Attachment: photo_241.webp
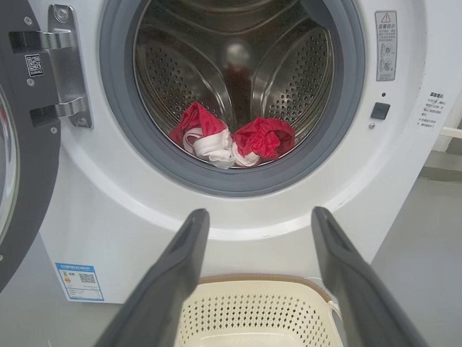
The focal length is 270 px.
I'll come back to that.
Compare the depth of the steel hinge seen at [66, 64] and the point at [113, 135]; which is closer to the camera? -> The steel hinge seen at [66, 64].
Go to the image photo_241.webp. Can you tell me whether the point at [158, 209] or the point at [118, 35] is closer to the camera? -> The point at [118, 35].
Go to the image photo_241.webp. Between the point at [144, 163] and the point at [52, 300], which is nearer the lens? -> The point at [144, 163].
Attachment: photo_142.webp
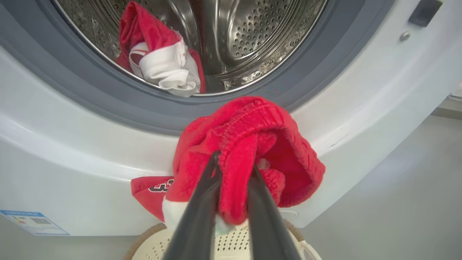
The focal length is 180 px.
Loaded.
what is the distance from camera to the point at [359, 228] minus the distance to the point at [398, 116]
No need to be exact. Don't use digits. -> Thirty centimetres.
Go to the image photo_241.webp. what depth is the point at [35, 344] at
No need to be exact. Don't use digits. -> Forty-six centimetres.
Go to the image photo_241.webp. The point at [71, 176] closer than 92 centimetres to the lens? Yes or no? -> Yes.
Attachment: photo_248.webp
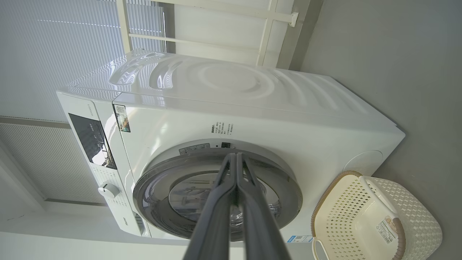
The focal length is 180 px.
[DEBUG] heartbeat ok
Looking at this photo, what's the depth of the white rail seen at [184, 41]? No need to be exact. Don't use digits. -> One hundred sixteen centimetres.
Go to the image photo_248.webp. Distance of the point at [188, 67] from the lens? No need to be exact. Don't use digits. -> Fifty-nine centimetres.
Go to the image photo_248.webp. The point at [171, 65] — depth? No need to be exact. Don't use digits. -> Fifty-seven centimetres.
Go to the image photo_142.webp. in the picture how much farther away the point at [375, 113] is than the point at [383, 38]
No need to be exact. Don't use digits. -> Four centimetres.
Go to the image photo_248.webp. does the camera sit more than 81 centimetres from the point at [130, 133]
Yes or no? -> No.
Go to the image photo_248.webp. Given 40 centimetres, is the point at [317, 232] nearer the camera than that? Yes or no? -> No.
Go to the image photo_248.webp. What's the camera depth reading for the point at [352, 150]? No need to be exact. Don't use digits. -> Forty-five centimetres.
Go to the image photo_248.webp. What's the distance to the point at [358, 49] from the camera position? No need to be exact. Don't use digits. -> Sixty-five centimetres.
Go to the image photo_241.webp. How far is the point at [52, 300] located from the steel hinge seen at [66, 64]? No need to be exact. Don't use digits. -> Forty-five centimetres.
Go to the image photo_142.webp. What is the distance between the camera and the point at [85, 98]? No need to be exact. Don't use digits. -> Twenty-one centimetres.
